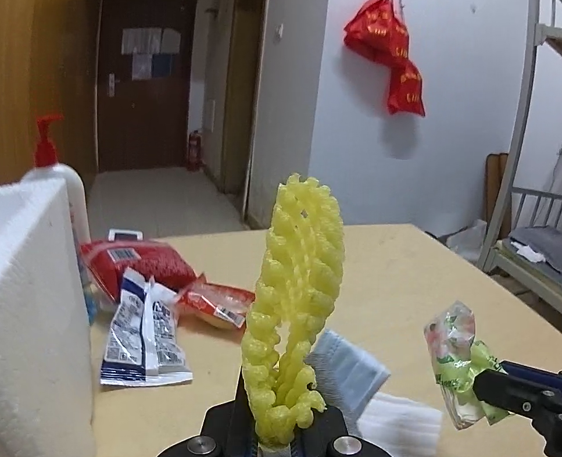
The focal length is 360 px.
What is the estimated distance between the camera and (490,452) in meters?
0.21

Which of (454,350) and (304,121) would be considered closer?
(454,350)

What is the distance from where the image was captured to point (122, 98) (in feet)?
11.46

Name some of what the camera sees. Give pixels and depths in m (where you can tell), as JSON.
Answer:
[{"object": "red pump", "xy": [46, 154], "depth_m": 0.310}, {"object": "white foam sheet", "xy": [403, 425], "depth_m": 0.237}, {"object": "light blue face mask", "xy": [348, 367], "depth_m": 0.203}, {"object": "yellow foam net sleeve", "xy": [299, 297]}, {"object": "pack", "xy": [453, 344], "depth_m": 0.186}]

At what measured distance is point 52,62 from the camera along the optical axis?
1.48m

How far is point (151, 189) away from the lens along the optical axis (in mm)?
3193

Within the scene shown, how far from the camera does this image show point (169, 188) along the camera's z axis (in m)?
3.26

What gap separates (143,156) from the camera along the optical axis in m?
3.82

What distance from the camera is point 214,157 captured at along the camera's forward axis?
3.37m

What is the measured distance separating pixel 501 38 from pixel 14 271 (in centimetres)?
265.2

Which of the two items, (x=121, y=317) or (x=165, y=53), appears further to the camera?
(x=165, y=53)

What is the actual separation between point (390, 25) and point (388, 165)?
75.5cm

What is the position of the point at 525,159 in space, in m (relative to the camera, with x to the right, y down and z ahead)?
(1.644, -0.537, 1.995)

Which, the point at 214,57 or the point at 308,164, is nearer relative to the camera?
the point at 308,164

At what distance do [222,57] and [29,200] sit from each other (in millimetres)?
3280

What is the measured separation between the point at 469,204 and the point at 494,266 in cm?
92.3

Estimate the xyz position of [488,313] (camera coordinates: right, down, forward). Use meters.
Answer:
(0.279, 0.104, 0.412)

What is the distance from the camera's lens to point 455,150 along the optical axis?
2.00 metres
